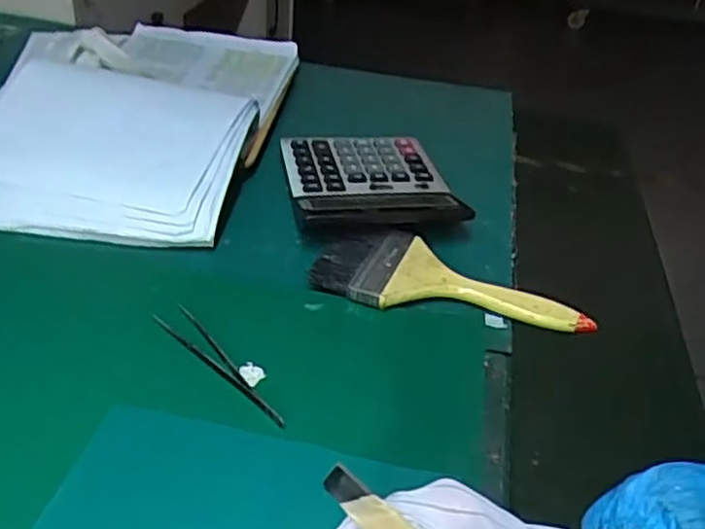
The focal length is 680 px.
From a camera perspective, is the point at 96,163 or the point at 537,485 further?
the point at 537,485

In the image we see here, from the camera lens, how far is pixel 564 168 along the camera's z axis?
2414 millimetres

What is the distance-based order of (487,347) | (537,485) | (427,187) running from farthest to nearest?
(537,485)
(427,187)
(487,347)

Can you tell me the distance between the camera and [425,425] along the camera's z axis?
16.83 inches

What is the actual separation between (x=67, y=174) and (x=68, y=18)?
561mm

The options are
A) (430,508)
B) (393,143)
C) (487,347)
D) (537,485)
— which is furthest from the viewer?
(537,485)

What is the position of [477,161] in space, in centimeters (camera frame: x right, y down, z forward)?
(16.5, -13.5, 89.8)

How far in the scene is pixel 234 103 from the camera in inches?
25.35

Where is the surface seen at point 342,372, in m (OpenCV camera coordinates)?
(-0.006, 0.073, 0.458)

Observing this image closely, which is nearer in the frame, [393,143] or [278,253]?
[278,253]

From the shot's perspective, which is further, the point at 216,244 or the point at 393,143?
the point at 393,143

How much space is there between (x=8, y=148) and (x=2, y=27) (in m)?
0.446

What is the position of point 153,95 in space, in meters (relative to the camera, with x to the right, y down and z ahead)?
(-0.186, -0.157, 0.637)

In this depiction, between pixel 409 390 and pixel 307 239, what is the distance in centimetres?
17.0

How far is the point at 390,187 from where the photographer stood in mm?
628

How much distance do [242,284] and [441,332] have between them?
0.155 meters

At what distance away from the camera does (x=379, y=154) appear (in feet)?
2.214

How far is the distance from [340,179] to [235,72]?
280 mm

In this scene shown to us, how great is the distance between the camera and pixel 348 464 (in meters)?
0.406

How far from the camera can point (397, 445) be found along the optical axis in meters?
0.412

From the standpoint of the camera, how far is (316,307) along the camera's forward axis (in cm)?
50.9

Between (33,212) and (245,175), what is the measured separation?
0.616 ft

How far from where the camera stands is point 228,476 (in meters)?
0.394
